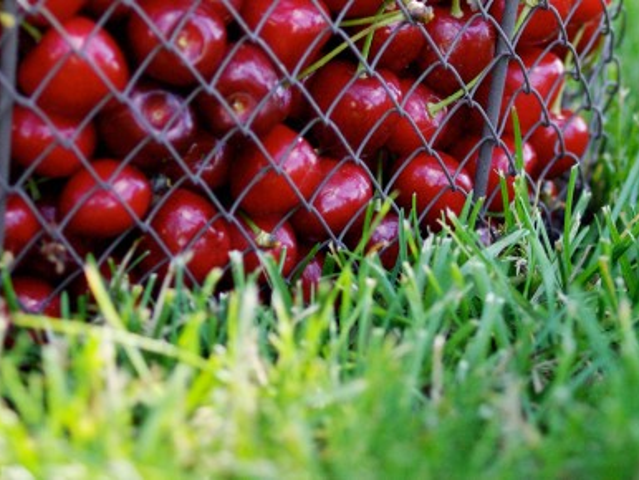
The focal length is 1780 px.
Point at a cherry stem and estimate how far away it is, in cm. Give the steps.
Location: (351, 42)
Edges: (297, 78), (399, 12)
Size in the image = sqrt((399 - 297)**2 + (78 - 12)**2) = 121 px
Actual size ~ 2.9 cm
Depth = focal length * actual size / size in the image = 1780 * 2.9 / 121 = 42.7 cm
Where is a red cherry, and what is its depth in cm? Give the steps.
Location: (73, 68)
Edges: (20, 86), (120, 52)
Size in the image = sqrt((120 - 20)**2 + (86 - 52)**2) = 106 px
Actual size ~ 2.2 cm
Depth = focal length * actual size / size in the image = 1780 * 2.2 / 106 = 36.9 cm
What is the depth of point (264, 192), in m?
0.414
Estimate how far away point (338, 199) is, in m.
0.423
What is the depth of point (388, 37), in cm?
42.3
